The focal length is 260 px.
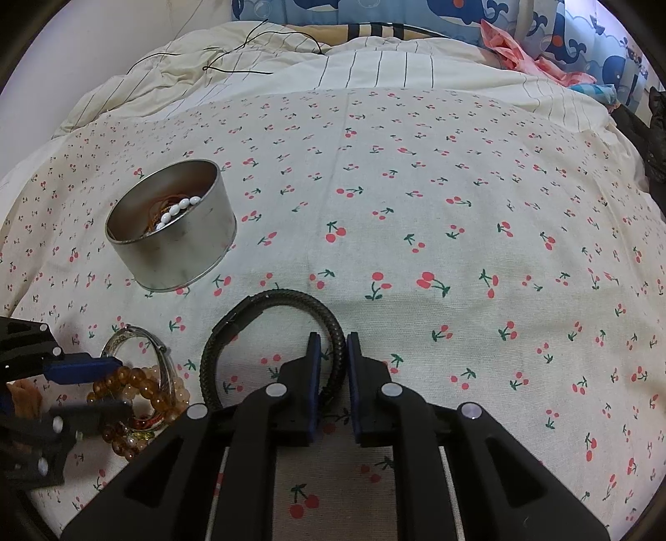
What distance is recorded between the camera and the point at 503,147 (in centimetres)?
21.3

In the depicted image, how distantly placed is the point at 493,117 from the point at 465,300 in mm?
312

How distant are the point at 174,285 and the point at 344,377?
128 mm

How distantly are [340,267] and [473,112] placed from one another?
319 mm

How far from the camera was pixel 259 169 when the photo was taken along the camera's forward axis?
0.732 ft

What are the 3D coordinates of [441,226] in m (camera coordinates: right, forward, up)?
(0.069, 0.153, 0.034)

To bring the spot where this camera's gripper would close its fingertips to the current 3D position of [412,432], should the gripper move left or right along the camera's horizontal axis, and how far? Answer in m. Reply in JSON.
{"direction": "right", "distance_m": 0.021}

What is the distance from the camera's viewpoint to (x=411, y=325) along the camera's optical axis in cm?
12.5

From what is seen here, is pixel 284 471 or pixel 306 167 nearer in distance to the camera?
pixel 284 471

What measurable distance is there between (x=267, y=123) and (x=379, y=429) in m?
0.339

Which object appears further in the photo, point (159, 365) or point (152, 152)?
point (152, 152)

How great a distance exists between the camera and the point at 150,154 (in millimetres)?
267

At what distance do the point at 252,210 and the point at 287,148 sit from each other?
96mm

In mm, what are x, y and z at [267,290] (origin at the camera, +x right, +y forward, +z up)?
(-37, 138, -6)

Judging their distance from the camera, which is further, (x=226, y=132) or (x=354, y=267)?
(x=226, y=132)

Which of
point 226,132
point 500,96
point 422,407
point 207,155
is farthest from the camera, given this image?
point 500,96

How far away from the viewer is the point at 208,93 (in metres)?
0.434

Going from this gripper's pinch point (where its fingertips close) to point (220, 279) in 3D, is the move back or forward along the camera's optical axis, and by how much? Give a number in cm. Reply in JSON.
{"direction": "forward", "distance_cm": 2.1}

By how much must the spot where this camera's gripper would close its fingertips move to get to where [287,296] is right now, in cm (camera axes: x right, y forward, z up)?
(-2.6, 0.5, 2.7)

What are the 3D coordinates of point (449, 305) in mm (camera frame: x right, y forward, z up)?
(60, 125, -14)

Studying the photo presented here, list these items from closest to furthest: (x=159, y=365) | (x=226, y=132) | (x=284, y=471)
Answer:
(x=284, y=471) < (x=159, y=365) < (x=226, y=132)

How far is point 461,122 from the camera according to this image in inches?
9.83

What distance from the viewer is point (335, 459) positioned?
9.1 centimetres

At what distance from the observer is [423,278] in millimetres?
133

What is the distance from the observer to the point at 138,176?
234 millimetres

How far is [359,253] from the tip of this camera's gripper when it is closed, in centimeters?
5.6

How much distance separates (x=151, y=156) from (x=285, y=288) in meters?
0.315
